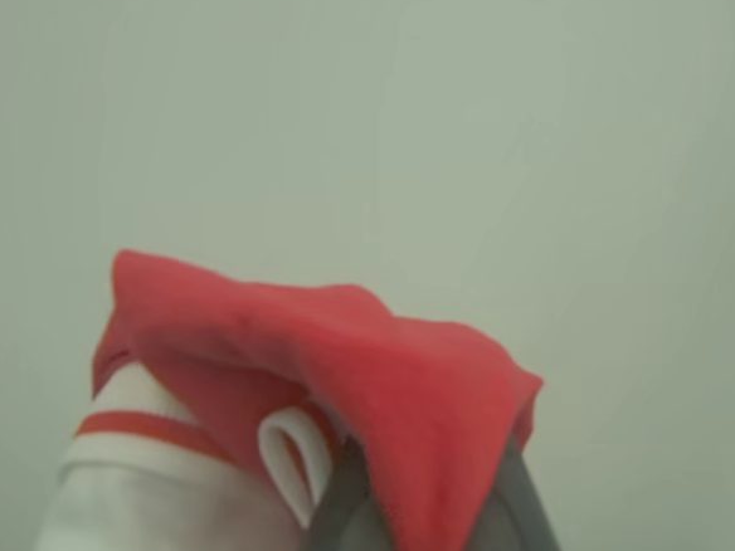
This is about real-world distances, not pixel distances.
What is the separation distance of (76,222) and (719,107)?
1.989 ft

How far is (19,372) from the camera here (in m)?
0.557

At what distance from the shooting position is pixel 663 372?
0.655m

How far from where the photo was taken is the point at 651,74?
0.573m

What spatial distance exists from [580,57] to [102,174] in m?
0.437

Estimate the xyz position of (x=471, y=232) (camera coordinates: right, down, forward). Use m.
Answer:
(0.098, -0.042, 0.590)

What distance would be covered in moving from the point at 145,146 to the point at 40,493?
0.333 metres

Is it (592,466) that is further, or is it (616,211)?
(592,466)

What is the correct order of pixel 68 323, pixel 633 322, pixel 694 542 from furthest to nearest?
pixel 694 542 → pixel 633 322 → pixel 68 323

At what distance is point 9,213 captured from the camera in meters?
0.527

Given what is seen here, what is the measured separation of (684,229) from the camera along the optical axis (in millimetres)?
618

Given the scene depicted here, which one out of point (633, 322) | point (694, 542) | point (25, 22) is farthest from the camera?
point (694, 542)

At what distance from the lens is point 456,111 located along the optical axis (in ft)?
1.893

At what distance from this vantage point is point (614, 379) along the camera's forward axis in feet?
2.122

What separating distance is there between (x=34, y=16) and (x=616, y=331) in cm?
59.1

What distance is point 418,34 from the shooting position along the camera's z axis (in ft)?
1.882

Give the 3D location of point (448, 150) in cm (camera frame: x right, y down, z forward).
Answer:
(7.4, -11.8, 58.1)

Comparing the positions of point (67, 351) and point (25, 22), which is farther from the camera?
point (67, 351)

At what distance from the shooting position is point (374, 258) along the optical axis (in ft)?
1.957

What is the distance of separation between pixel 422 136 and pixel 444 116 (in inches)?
1.09

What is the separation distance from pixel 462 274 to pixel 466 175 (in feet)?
0.309

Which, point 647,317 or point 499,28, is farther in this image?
point 647,317

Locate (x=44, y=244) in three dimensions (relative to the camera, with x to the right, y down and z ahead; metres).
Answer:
(-0.270, -0.026, 0.541)
